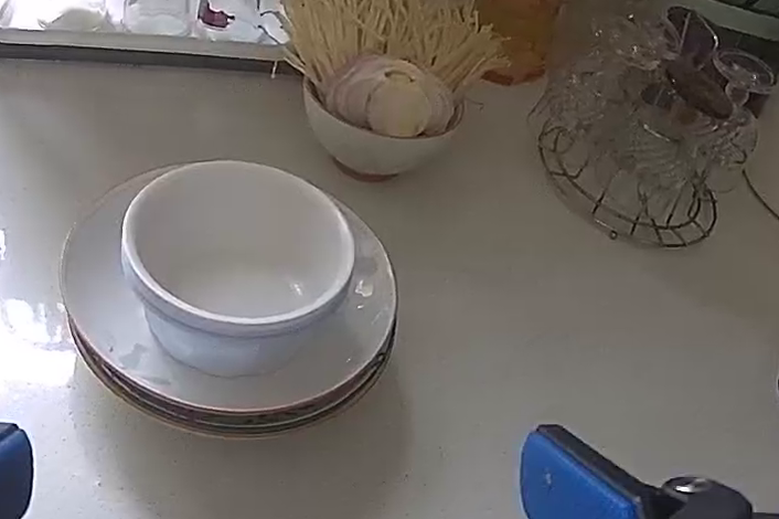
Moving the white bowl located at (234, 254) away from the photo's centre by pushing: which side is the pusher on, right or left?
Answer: right
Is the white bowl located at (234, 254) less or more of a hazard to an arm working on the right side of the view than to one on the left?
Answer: less
